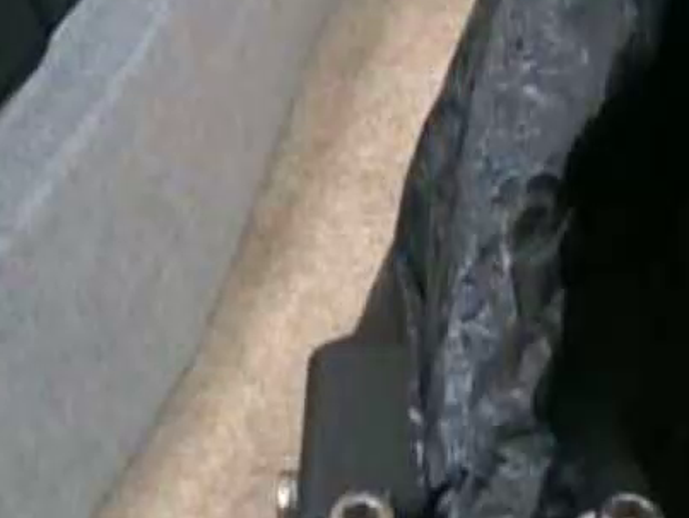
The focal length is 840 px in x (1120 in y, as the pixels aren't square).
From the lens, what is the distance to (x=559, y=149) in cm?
10.5

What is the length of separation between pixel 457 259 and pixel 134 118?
0.367m

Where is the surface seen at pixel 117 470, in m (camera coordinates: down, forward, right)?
(0.095, 0.496, -0.135)

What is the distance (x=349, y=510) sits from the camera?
92mm

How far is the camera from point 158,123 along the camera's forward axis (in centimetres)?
46.3

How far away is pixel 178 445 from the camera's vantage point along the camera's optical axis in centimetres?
51.1

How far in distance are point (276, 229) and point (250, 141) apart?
0.168 ft

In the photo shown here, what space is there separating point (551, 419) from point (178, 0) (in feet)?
1.324

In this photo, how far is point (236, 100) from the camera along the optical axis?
539mm

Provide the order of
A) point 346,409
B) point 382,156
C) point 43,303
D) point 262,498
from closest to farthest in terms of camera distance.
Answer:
1. point 346,409
2. point 43,303
3. point 262,498
4. point 382,156

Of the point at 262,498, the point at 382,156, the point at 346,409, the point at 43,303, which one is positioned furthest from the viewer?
the point at 382,156

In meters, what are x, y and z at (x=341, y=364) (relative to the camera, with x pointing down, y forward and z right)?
(0.011, 0.113, 0.000)

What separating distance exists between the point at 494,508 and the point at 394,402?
0.020m

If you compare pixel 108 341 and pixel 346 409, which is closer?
pixel 346 409

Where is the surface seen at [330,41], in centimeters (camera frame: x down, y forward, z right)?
(-13.1, 68.3, -1.1)

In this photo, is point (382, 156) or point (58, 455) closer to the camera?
point (58, 455)

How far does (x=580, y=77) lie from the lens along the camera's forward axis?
108 mm

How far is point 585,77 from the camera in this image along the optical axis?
108 mm

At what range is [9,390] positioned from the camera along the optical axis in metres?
0.401

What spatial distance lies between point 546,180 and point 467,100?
0.61 inches

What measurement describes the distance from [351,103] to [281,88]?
0.064 meters

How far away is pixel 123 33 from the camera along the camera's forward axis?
1.450 feet
